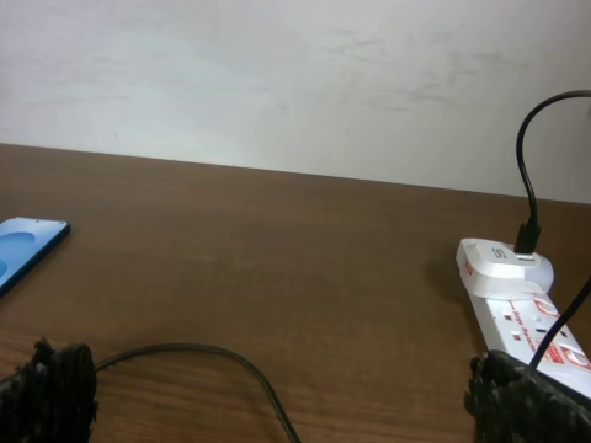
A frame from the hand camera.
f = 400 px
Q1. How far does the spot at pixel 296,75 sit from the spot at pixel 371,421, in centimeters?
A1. Approximately 45.0 centimeters

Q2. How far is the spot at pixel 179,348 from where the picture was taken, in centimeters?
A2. Approximately 31.2 centimeters

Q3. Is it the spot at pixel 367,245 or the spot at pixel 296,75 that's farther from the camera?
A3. The spot at pixel 296,75

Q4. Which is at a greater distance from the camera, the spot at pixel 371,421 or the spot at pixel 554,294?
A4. The spot at pixel 554,294

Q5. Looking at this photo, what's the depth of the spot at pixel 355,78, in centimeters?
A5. Approximately 55.4 centimeters

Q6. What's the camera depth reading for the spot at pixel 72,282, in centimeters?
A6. Approximately 37.2 centimeters

